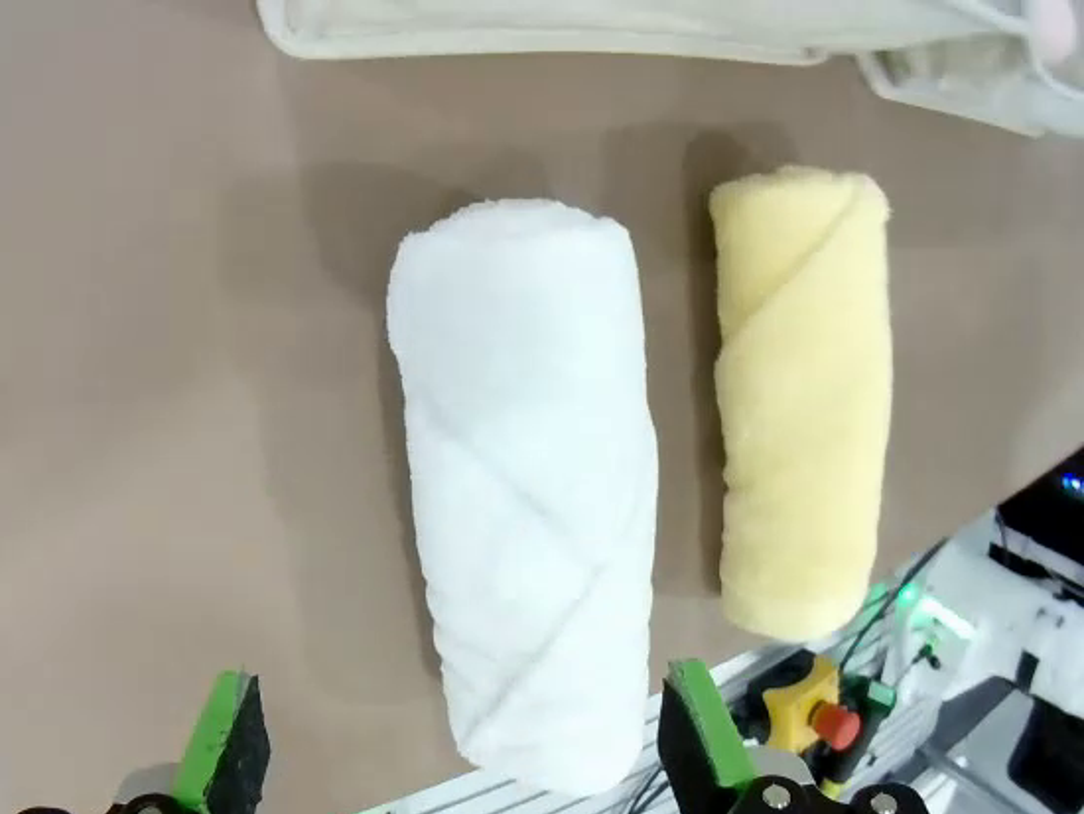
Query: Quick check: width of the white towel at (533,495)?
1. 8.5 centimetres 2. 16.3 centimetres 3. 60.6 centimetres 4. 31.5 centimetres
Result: 1
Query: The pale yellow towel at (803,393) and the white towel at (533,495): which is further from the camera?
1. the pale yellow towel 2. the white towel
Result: 1
